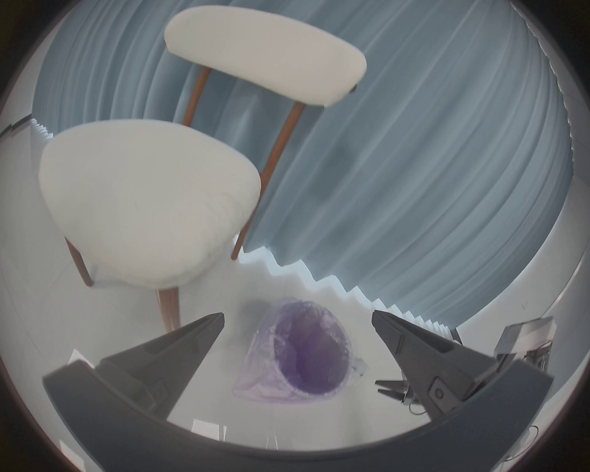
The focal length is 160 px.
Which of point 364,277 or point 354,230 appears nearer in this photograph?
point 354,230

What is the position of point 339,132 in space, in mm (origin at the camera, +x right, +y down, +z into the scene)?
(139, -327, 435)

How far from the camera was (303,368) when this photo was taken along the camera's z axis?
1.455ft

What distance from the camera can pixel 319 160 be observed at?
48.5 cm

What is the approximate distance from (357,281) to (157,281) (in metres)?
0.901

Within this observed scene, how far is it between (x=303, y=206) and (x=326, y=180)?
132 mm

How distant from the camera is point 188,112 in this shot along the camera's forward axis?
341mm

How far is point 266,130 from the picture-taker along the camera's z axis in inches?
17.00

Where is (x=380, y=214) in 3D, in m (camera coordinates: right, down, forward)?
(0.353, -0.093, 0.608)

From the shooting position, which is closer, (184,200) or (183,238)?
(183,238)

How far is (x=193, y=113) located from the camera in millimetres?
355

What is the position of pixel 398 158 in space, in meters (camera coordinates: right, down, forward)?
(0.373, -0.281, 0.477)

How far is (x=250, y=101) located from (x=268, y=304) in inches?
27.78

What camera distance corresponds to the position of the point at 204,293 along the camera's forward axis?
49.7 centimetres

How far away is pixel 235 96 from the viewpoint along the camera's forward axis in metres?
0.380

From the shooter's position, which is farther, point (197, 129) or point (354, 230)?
point (354, 230)

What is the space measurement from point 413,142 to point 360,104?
240mm

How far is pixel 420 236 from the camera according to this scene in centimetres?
62.4

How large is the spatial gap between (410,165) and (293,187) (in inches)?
17.81

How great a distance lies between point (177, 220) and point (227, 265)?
55.2 centimetres

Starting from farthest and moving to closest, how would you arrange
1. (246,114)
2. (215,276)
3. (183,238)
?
(215,276), (246,114), (183,238)

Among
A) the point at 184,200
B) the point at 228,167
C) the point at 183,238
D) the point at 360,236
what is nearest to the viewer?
the point at 183,238

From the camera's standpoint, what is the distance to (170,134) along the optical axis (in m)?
0.229
